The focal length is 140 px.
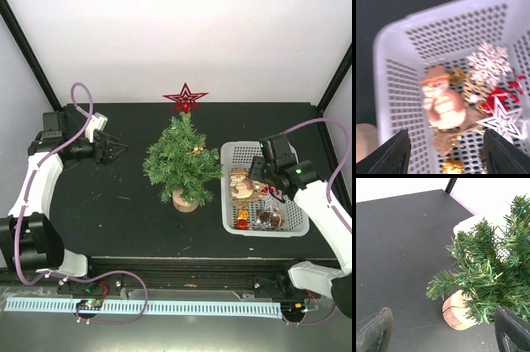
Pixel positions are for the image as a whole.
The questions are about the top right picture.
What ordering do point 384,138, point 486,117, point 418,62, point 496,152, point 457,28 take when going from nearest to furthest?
point 496,152 < point 384,138 < point 457,28 < point 486,117 < point 418,62

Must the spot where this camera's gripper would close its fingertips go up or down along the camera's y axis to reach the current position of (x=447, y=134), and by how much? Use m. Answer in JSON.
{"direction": "down", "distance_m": 0.054}

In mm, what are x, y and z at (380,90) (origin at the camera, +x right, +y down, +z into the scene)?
(-92, 5, 209)

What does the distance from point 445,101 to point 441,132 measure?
5.9 centimetres

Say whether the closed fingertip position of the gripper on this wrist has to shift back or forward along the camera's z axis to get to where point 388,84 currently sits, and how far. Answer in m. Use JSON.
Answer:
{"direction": "forward", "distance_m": 0.127}

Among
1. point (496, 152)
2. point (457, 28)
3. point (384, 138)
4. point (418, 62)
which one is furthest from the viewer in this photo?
point (418, 62)

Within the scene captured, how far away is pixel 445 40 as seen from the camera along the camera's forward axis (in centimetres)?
26.0

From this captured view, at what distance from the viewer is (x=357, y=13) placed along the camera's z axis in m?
0.385

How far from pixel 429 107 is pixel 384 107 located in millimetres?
88

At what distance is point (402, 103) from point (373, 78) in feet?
0.494

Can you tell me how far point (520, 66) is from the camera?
258mm

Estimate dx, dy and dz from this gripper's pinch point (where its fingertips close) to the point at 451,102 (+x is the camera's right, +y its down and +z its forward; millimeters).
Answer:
(13, -5, 170)

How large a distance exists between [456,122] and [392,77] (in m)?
0.137

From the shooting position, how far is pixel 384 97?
20.9 cm

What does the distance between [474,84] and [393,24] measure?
7.11 inches

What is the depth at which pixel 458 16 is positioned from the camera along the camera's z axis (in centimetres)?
22.0

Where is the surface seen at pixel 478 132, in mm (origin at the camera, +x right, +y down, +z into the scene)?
(66, 83, 261)

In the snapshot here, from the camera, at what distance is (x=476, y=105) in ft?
0.886

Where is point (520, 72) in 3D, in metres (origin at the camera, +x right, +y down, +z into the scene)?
(0.143, -0.027, 0.261)

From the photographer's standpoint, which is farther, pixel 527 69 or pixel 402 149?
pixel 527 69

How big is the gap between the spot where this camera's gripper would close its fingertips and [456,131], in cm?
18.3

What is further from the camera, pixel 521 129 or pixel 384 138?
pixel 521 129

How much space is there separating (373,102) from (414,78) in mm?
124

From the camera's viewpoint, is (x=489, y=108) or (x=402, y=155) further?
(x=489, y=108)

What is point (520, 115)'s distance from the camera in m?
0.253

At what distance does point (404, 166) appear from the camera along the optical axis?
82 millimetres

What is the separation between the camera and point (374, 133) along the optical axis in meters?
0.291
